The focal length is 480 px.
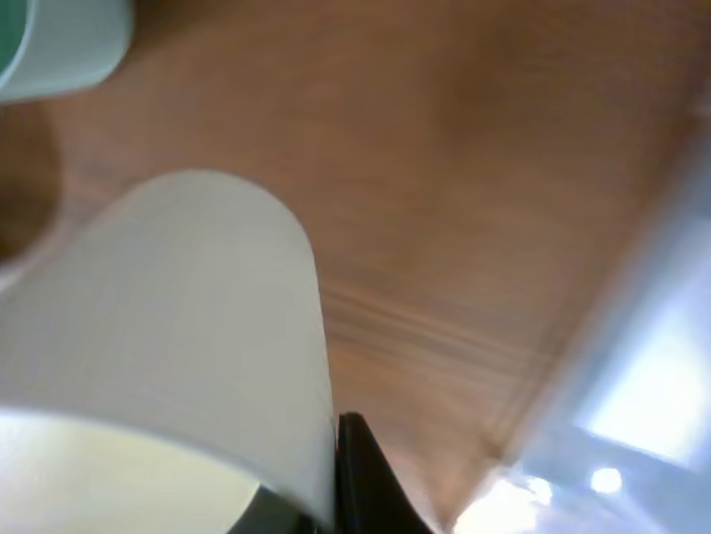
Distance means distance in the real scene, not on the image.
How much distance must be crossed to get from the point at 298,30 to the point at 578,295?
186mm

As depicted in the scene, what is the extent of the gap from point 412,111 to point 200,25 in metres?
0.103

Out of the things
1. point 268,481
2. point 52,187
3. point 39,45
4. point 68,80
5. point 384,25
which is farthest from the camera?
point 52,187

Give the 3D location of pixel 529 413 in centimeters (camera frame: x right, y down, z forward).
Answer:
(9.6, 8.1, 26.9)

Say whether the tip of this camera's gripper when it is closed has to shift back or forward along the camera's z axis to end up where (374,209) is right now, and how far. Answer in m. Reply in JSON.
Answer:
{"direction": "forward", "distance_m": 0.141}

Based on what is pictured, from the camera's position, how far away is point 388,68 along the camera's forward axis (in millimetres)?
217

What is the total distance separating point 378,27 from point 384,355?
0.160 meters

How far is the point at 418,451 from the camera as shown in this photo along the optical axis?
27.7cm

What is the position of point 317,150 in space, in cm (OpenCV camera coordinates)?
(-1.8, -5.5, 22.8)

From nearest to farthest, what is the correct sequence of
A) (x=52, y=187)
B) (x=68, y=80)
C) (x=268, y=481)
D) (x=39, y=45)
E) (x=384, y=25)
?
(x=268, y=481), (x=39, y=45), (x=68, y=80), (x=384, y=25), (x=52, y=187)

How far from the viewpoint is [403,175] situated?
0.231 meters

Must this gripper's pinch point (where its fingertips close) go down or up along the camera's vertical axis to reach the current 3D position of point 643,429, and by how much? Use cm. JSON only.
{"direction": "down", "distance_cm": 5.6}

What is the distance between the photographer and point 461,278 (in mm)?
246

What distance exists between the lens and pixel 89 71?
0.655 feet

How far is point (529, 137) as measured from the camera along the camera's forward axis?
0.225 meters

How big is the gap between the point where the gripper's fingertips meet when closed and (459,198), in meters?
0.164

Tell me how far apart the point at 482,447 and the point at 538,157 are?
0.529ft

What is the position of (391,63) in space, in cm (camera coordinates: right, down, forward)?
(1.6, -9.1, 21.7)

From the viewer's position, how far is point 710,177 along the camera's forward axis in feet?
0.752

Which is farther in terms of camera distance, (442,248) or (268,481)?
(442,248)

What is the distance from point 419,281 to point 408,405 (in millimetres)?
73

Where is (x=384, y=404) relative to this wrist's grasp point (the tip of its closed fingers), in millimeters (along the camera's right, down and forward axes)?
(21, 42, 173)

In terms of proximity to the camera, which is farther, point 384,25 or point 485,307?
point 485,307

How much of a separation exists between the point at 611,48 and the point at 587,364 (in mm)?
154

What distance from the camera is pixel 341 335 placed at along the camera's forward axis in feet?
0.842

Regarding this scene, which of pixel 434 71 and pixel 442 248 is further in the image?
pixel 442 248

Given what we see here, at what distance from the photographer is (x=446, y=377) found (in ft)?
0.863
